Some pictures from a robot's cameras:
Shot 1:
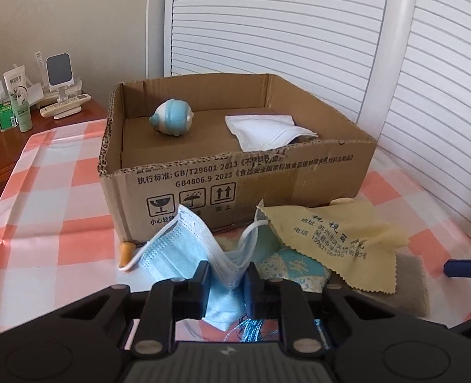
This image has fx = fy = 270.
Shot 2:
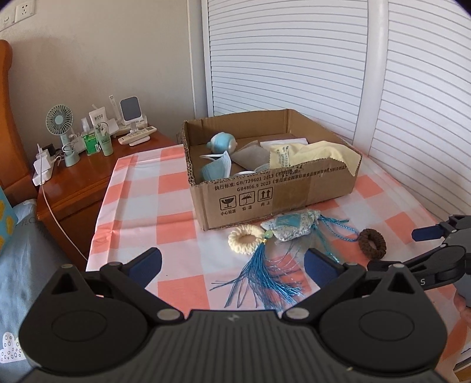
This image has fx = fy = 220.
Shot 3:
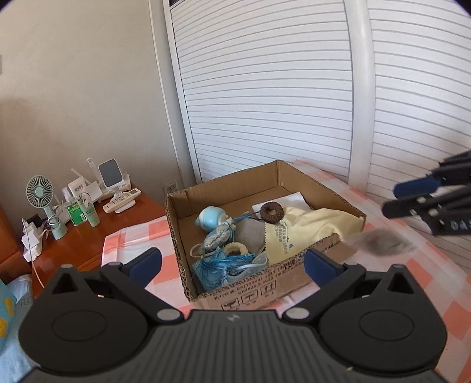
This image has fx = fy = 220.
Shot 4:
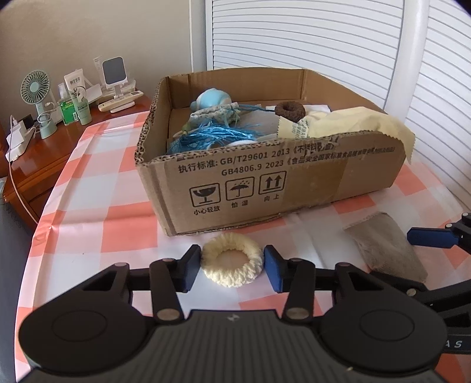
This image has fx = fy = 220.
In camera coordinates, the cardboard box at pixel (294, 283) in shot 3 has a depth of 0.256 metres.
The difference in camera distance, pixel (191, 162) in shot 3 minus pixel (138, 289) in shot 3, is 0.986 metres.
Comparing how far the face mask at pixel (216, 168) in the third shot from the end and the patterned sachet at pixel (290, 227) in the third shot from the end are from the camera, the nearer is the patterned sachet.
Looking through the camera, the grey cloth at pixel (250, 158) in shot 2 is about 0.366 metres away.
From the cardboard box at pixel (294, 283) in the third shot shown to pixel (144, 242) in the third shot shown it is 0.288 metres.
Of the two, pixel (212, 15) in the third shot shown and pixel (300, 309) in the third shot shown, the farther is pixel (212, 15) in the third shot shown.
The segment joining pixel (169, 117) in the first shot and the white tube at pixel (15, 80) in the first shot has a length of 0.434 metres.
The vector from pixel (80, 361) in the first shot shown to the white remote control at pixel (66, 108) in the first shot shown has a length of 0.658 metres.
